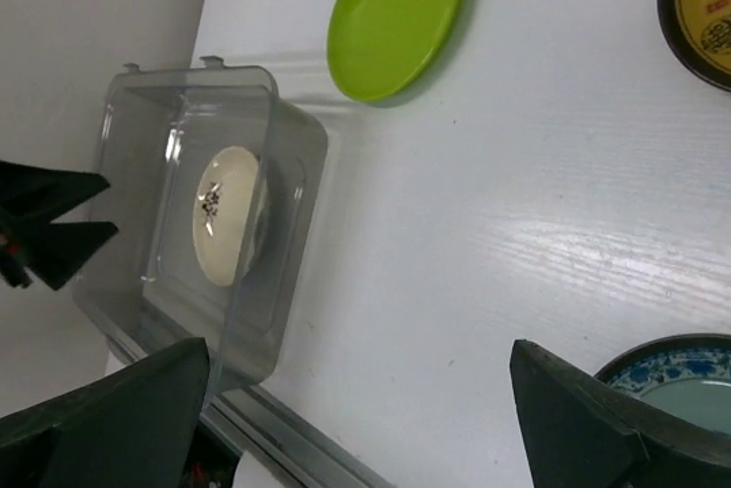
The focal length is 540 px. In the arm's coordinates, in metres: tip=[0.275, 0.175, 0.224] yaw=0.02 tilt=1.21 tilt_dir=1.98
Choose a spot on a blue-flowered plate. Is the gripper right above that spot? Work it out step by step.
Blue-flowered plate: pixel (728, 385)
Going straight down, the gripper lands at: (626, 363)
Gap right in the picture ≈ 0.042 m
Gap up in the picture ≈ -0.011 m
Picture right, in the arm's axes = (cos(yaw), sin(yaw)) = (cos(0.02), sin(0.02)) = (1.000, 0.020)
Picture up, in the arm's axes = (-sin(yaw), cos(yaw)) = (-0.020, 1.000)
Move = gap right * picture right + gap up * picture up = 0.042 * (1.000, 0.020) + (-0.011) * (-0.020, 1.000) = (0.042, -0.010) m
Target = tip + move = (0.275, 0.175) + (0.042, -0.010) = (0.317, 0.165) m
Distance to move = sqrt(0.042^2 + (-0.010)^2) = 0.043 m
Lined up (within 0.02 m)? 0.043 >= 0.02, so no
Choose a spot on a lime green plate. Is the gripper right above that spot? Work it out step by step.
Lime green plate: pixel (394, 14)
Going straight down, the gripper lands at: (626, 363)
Gap right in the picture ≈ -0.169 m
Gap up in the picture ≈ 0.296 m
Picture right, in the arm's axes = (cos(yaw), sin(yaw)) = (cos(0.02), sin(0.02)) = (1.000, 0.020)
Picture up, in the arm's axes = (-sin(yaw), cos(yaw)) = (-0.020, 1.000)
Move = gap right * picture right + gap up * picture up = -0.169 * (1.000, 0.020) + 0.296 * (-0.020, 1.000) = (-0.175, 0.293) m
Target = tip + move = (0.275, 0.175) + (-0.175, 0.293) = (0.100, 0.468) m
Distance to move = sqrt((-0.175)^2 + 0.293^2) = 0.341 m
Lined up (within 0.02 m)? 0.341 >= 0.02, so no
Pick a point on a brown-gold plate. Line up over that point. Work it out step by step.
Brown-gold plate: pixel (728, 14)
Going straight down, the gripper lands at: (626, 363)
Gap right in the picture ≈ 0.063 m
Gap up in the picture ≈ 0.179 m
Picture right, in the arm's axes = (cos(yaw), sin(yaw)) = (cos(0.02), sin(0.02)) = (1.000, 0.020)
Picture up, in the arm's axes = (-sin(yaw), cos(yaw)) = (-0.020, 1.000)
Move = gap right * picture right + gap up * picture up = 0.063 * (1.000, 0.020) + 0.179 * (-0.020, 1.000) = (0.059, 0.180) m
Target = tip + move = (0.275, 0.175) + (0.059, 0.180) = (0.334, 0.355) m
Distance to move = sqrt(0.059^2 + 0.180^2) = 0.189 m
Already lined up (within 0.02 m)? 0.189 >= 0.02, so no
